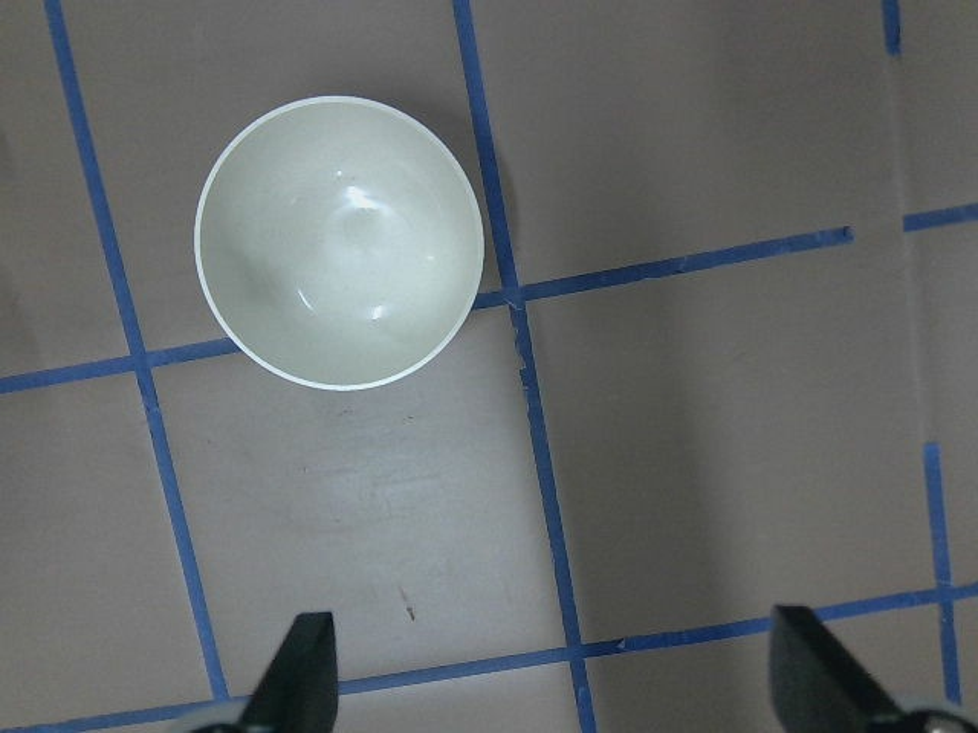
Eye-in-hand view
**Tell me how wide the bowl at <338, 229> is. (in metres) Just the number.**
0.150

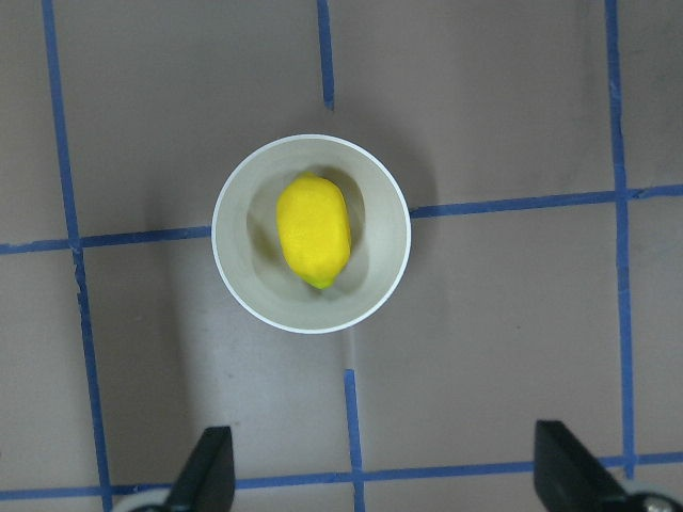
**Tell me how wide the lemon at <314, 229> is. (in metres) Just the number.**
0.056

